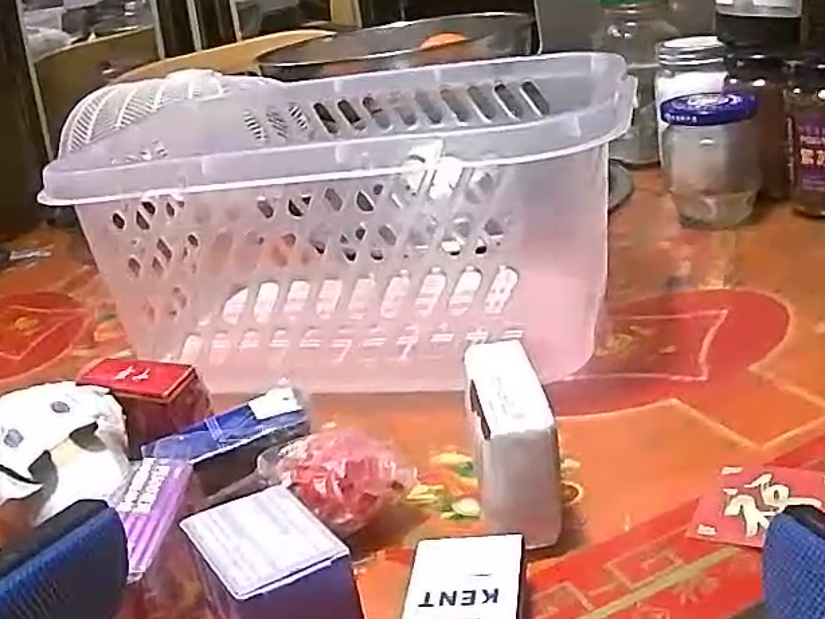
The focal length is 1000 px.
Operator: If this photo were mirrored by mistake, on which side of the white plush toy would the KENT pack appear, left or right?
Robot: Left
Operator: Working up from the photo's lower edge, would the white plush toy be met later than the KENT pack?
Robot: Yes
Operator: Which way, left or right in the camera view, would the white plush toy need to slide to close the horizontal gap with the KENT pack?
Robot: Right
